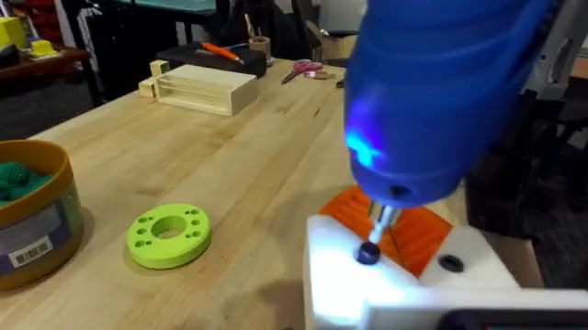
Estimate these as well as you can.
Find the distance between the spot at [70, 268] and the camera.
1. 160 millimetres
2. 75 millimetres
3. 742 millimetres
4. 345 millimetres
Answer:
4
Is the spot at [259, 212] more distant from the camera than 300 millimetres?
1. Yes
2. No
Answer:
1
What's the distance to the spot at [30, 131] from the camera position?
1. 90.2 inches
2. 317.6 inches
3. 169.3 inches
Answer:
1
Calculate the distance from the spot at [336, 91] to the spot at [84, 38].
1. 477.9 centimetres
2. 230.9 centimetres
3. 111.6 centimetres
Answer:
2
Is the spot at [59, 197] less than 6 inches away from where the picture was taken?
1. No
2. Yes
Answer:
1
